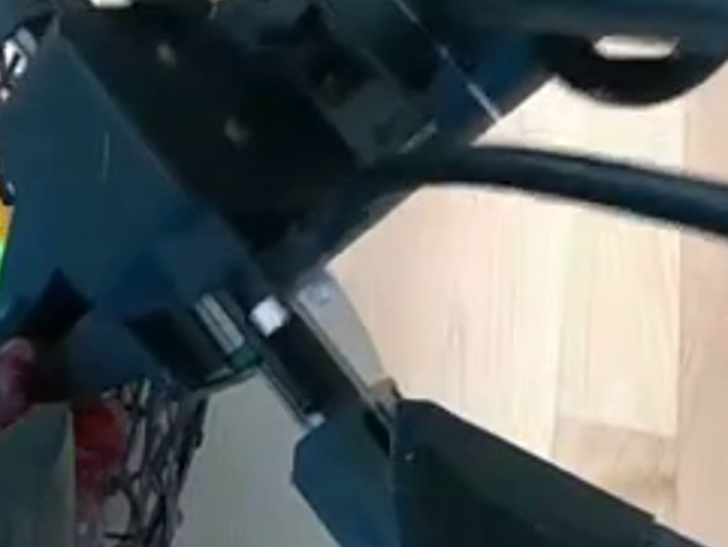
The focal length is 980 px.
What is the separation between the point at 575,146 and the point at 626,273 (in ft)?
0.231

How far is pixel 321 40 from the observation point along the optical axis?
20.6cm

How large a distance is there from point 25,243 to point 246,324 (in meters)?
0.058

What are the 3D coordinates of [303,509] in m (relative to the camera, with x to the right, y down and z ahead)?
(-0.025, 0.093, 0.387)

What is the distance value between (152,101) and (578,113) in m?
0.355

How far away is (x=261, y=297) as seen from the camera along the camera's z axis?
0.185 meters

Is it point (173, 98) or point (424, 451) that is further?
point (173, 98)

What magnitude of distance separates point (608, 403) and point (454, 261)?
0.087 metres

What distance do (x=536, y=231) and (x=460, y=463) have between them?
38.5cm

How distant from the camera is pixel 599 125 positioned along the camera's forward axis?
0.502 meters

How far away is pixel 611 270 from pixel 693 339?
0.143 ft

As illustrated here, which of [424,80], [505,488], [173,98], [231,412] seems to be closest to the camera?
[505,488]

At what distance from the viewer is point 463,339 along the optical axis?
43.7 centimetres

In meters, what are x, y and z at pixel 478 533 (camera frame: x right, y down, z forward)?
(0.009, 0.022, 0.087)

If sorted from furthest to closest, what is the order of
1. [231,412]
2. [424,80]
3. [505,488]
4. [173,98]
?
[231,412], [424,80], [173,98], [505,488]

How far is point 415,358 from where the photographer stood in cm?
43.0

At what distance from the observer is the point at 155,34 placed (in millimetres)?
192

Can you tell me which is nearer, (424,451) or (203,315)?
(424,451)

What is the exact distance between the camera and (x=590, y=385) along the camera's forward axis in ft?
1.422

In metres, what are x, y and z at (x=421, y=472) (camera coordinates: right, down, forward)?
(0.005, 0.020, 0.099)

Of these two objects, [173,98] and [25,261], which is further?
[25,261]

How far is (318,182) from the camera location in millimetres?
195

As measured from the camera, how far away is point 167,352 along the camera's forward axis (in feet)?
0.673
